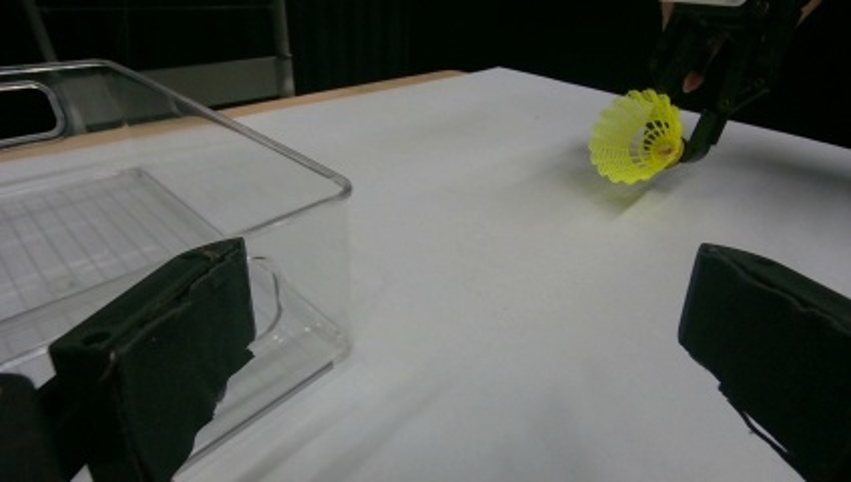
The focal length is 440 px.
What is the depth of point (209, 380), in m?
0.074
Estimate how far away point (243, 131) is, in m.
0.193
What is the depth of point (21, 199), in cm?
27.3
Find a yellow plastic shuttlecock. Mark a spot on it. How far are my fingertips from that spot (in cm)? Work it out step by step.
Where the fingertips would meet: pixel (465, 266), depth: about 11.2 cm
Yellow plastic shuttlecock: pixel (637, 137), depth: about 30.6 cm
Ahead = object depth - fingertip depth = 30.6 - 11.2 = 19.4 cm
Right of the fingertips: about 14.1 cm
Down from the fingertips: about -7.9 cm
Distance = sqrt(ahead^2 + right^2 + down^2) = sqrt(19.4^2 + 14.1^2 + (-7.9)^2) = 25.3 cm
